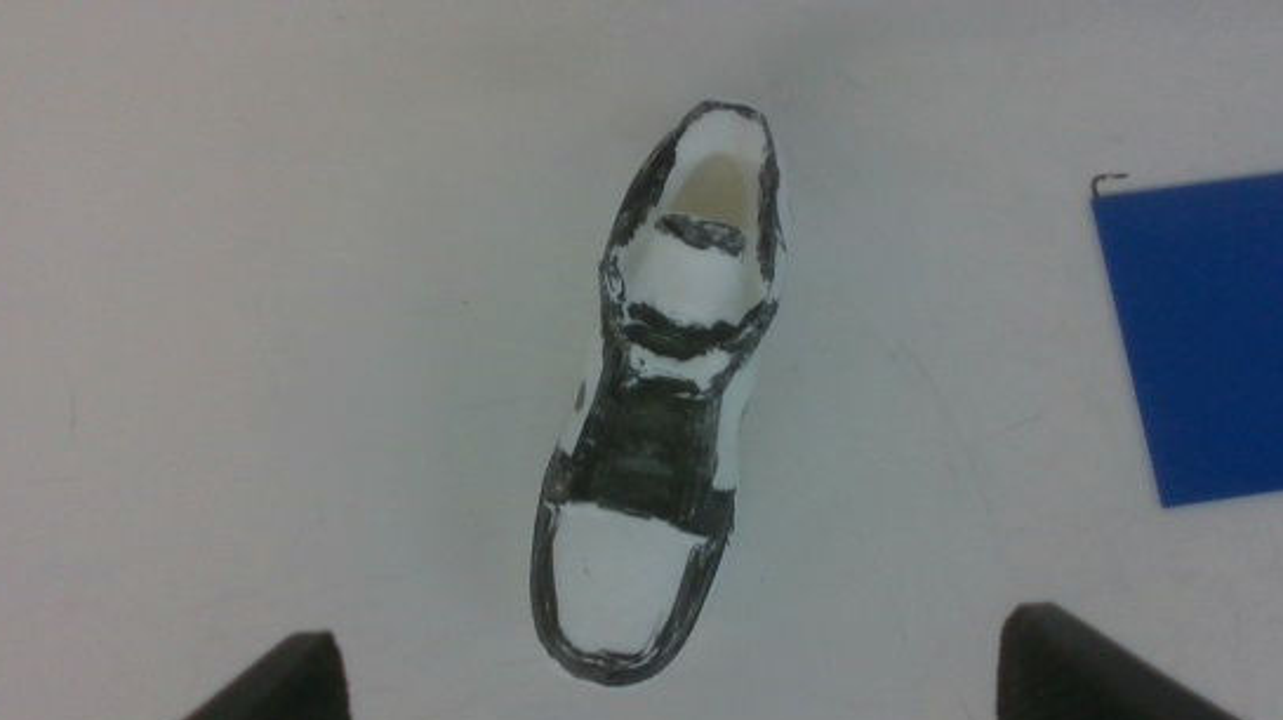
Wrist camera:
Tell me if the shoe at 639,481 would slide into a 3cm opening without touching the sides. no
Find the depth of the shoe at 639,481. 27.3cm
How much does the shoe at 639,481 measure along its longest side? 15.4cm
